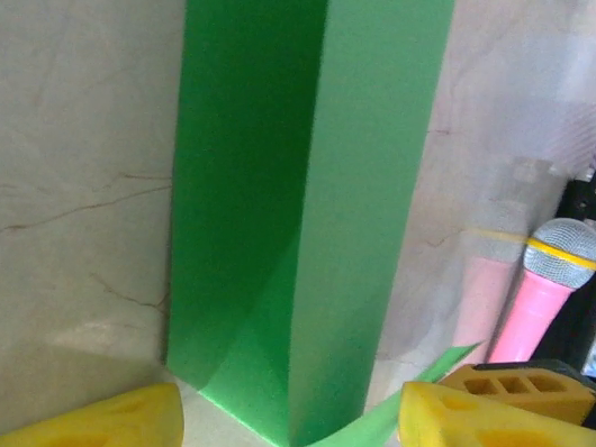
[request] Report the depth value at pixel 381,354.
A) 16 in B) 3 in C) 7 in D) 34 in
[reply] C
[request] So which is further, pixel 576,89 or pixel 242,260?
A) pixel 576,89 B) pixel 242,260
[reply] A
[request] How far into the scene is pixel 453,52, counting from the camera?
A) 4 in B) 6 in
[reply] B
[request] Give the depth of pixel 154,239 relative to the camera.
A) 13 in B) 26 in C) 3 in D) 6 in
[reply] C
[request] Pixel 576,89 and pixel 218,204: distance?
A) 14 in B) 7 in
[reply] A
